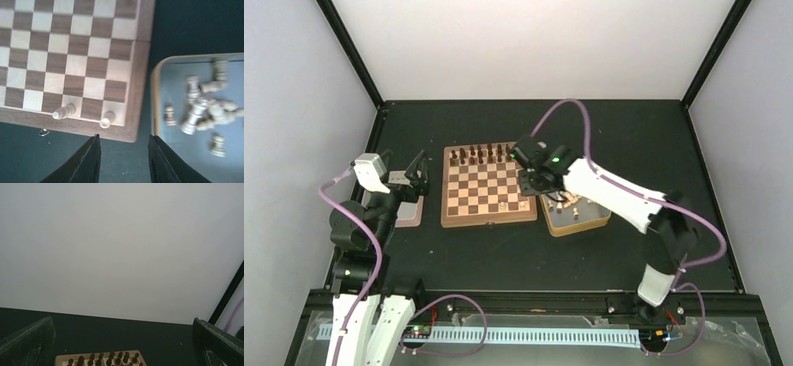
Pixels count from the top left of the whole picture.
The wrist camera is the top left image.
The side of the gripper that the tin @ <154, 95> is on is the right.
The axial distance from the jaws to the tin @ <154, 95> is 10.0 centimeters.
